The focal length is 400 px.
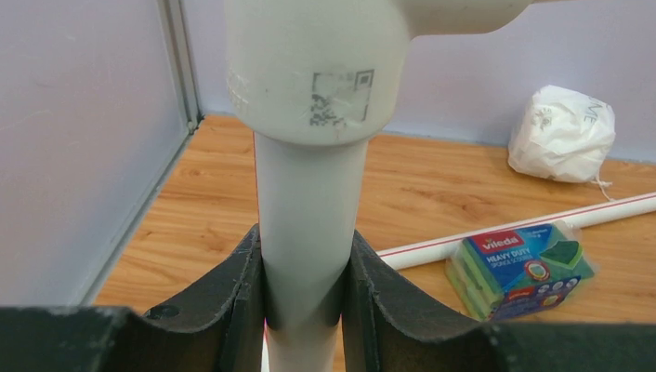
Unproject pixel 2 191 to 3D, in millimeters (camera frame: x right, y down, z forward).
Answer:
(-296, 5, 348)

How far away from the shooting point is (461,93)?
64.8 centimetres

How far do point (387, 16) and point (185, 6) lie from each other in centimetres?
63.3

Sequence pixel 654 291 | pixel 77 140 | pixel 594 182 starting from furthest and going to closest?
pixel 594 182
pixel 654 291
pixel 77 140

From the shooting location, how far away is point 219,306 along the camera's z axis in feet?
0.25

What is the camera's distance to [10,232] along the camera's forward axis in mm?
362

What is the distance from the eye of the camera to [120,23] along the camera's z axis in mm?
492

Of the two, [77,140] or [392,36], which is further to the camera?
[77,140]

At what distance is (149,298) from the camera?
426 mm

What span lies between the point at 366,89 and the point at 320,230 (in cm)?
3.7

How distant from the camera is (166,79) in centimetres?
62.7

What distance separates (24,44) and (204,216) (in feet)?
0.87

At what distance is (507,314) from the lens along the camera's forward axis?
1.386 ft

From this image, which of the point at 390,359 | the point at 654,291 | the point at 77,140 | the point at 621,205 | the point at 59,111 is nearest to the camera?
the point at 390,359

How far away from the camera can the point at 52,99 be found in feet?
1.30

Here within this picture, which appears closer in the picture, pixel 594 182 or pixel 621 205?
pixel 621 205

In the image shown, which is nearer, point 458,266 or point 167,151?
point 458,266

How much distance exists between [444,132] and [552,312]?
1.120 ft

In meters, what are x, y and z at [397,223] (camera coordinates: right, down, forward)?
(0.090, 0.049, 0.531)

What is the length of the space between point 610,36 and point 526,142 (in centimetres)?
18.6

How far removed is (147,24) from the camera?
55.3 cm

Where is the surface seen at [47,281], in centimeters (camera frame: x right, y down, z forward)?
(-30.3, 10.3, 41.6)

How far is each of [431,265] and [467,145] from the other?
267 mm
